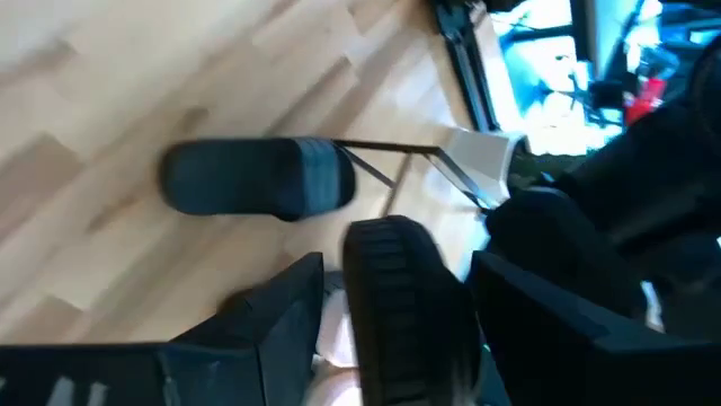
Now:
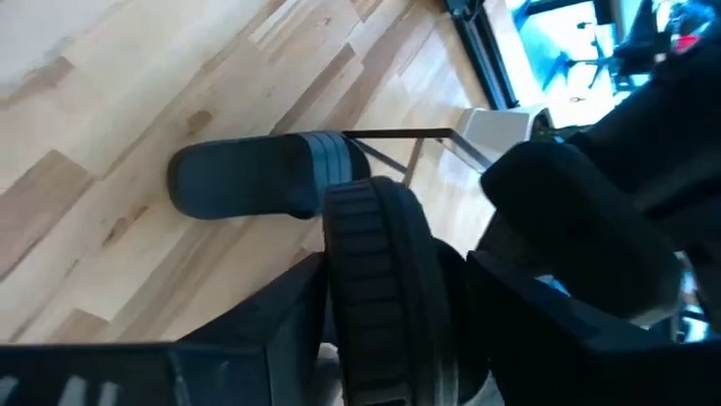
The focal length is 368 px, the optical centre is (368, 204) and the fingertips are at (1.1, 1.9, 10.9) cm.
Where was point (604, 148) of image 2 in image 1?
[584, 188]
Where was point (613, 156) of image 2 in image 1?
[591, 196]
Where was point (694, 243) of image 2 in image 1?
[658, 275]
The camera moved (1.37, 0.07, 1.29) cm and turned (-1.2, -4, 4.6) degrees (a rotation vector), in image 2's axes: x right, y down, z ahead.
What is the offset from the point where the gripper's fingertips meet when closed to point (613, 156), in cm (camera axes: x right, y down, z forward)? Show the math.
Same point in image 1: (591, 196)
Lens distortion: small, but the parallax is too slight for a reliable depth
Estimated depth ≈ 15.9 cm
Right of the camera = (x − centre x) × depth / focal length = (613 − 368) × 15.9 / 368 = 10.6 cm
Down from the camera = (y − centre y) × depth / focal length = (156 − 204) × 15.9 / 368 = -2.1 cm
From the fingertips = (right, down, depth) − fingertips = (10.6, -2.1, 15.9) − (1.1, 1.9, 10.9) = (9.5, -4.0, 5.0) cm
Between the fingers? no
